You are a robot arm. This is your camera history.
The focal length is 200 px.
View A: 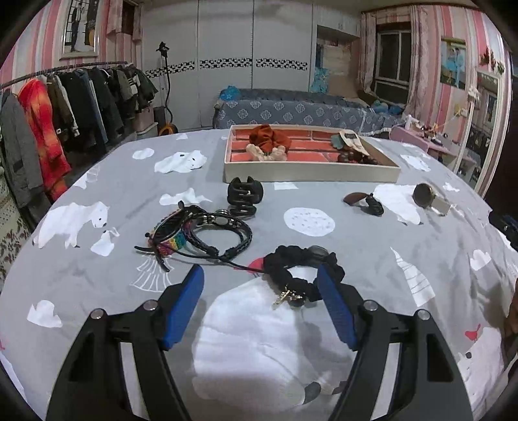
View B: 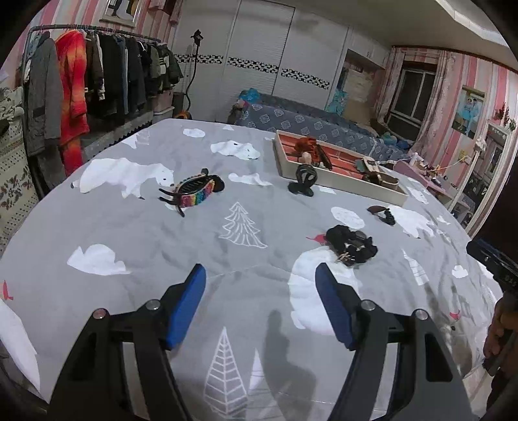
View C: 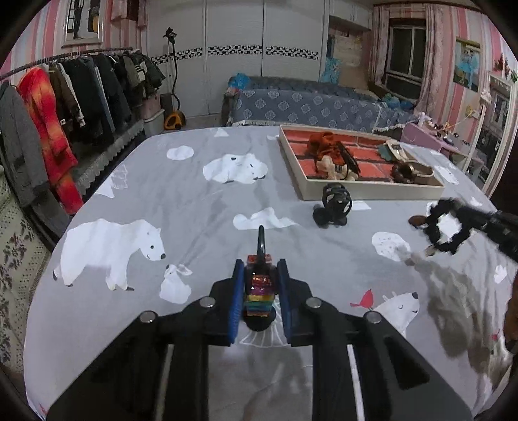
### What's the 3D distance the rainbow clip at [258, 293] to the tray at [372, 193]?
10.3 inches.

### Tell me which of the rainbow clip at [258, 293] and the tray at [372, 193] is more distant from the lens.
The tray.

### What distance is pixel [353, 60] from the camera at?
101.0 inches.

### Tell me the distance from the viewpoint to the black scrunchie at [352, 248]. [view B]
8.6 inches.

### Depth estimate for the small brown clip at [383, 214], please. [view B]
13.9 inches.

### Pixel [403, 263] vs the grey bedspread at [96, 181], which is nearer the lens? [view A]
Pixel [403, 263].

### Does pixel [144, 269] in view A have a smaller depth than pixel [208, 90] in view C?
Yes.

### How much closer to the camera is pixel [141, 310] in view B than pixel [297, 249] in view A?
4.5 inches.

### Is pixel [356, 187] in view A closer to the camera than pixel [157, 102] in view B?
Yes.

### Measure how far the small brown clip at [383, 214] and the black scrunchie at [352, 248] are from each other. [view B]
7.9 inches.

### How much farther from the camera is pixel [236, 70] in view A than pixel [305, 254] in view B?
97.7 inches.

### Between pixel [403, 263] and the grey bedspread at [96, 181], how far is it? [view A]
21.0 inches.

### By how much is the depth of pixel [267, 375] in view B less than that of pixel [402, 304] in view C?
1.7 inches.

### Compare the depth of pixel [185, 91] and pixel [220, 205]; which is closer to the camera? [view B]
Pixel [220, 205].

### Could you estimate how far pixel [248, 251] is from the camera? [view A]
7.8 inches.

